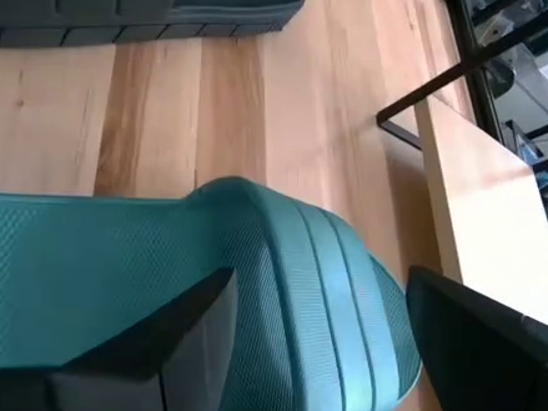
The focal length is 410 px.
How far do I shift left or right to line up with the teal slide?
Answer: 86 mm to the left to line up with the teal slide.
